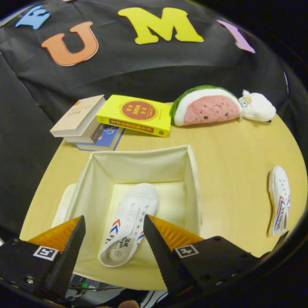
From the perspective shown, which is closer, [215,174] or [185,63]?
[215,174]

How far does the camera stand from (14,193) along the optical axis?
462mm

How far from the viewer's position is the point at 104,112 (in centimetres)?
45.7

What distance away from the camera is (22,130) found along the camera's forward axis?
53.3 cm

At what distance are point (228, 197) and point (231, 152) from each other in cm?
17.6

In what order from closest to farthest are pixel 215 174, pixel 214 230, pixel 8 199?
pixel 214 230 < pixel 215 174 < pixel 8 199

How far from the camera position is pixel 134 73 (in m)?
0.595

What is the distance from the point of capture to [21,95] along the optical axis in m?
0.480

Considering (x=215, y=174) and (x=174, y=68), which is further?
(x=174, y=68)

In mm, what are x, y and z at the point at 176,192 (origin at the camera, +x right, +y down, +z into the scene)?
(59, 107, 326)

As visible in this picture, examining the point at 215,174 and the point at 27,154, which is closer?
the point at 215,174

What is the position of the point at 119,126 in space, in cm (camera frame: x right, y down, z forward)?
(-11.8, -11.3, 46.9)

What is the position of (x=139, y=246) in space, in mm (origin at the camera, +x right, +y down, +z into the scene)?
(-13, 225, 230)

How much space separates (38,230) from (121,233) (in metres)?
0.294

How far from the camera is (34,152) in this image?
639mm

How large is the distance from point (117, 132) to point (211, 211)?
1.392ft

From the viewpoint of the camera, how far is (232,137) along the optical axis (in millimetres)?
447

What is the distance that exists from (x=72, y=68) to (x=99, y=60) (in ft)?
0.548

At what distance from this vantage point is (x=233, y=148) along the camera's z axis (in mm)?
413

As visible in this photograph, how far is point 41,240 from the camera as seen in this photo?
0.187 feet

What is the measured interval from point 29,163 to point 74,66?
738 mm

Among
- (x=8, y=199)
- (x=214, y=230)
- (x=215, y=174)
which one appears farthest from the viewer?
(x=8, y=199)

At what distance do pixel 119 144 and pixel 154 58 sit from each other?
533 millimetres
